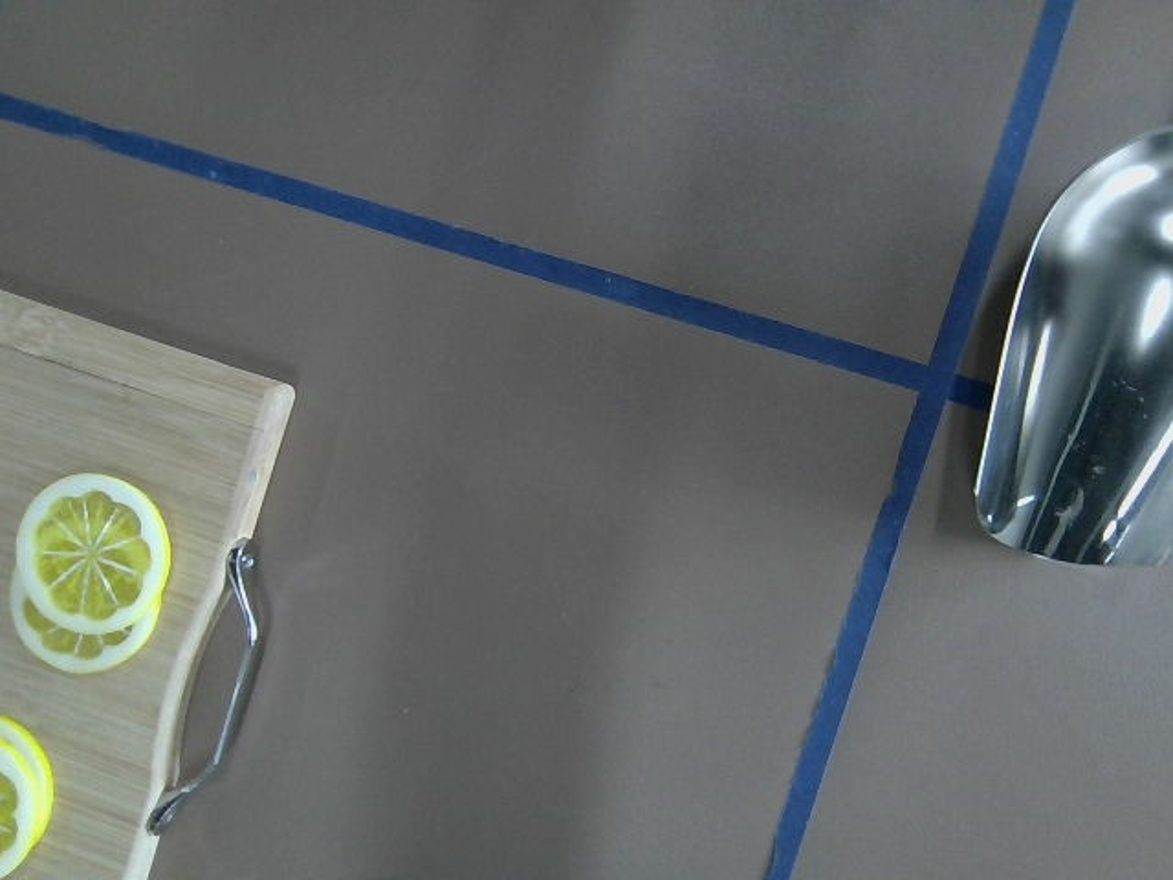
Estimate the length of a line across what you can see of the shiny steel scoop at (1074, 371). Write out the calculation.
True size ~ 12.6 cm
Opposite edges: (1074, 182), (1074, 561)
Size in pixels = 561 - 182 = 379 px
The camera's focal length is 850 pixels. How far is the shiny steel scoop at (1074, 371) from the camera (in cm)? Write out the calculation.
Depth = focal length * true size / size in pixels = 850 * 12.6 / 379 = 28.3 cm
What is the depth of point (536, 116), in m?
0.32
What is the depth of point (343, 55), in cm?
32.4
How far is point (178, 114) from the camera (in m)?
0.33
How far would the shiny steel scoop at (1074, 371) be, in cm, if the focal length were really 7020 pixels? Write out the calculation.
Depth = focal length * true size / size in pixels = 7020 * 12.6 / 379 = 233.4 cm
